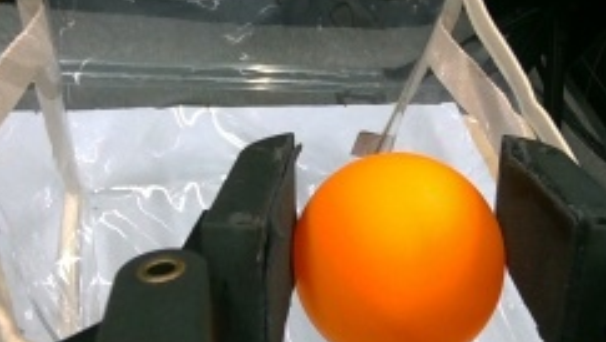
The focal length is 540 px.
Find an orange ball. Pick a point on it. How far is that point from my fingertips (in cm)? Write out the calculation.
Where the fingertips would meet: at (395, 178), depth ≈ 11.2 cm
Orange ball: at (400, 245), depth ≈ 8.6 cm
Forward = object depth - fingertip depth = 8.6 - 11.2 = -2.6 cm
Right of the fingertips ≈ -0.1 cm
Down from the fingertips ≈ 0.9 cm
Straight-line distance = √(forward² + right² + down²) = √((-2.6)² + (-0.1)² + 0.9²) = 2.8 cm
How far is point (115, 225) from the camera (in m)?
0.366
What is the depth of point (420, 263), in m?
0.085
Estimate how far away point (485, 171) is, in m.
0.502
